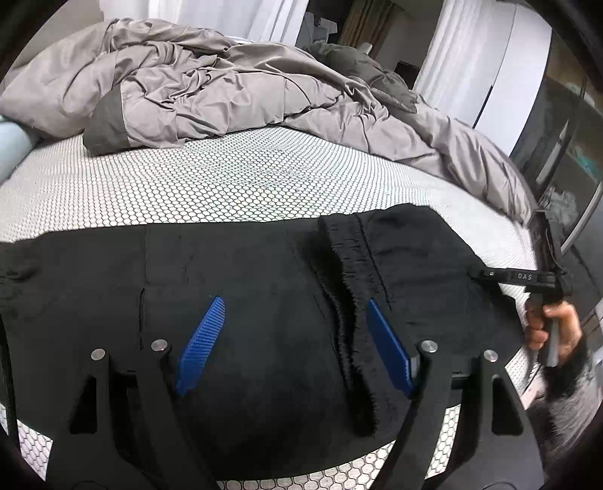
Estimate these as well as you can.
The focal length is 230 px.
[request] Let me know the depth of pixel (316, 90). Answer in millimeters.
[reply] around 590 mm
[request] Tell me the distance from the viewpoint to pixel (455, 360). Answer in millimeters.
[reply] around 62 mm
[request] Of pixel (349, 98) and pixel (308, 61), which lies nearer to the camera?
[reply] pixel (308, 61)
[request] If I'm looking through this camera, how far away is pixel (424, 138) (millimeters)?
[reply] around 643 mm
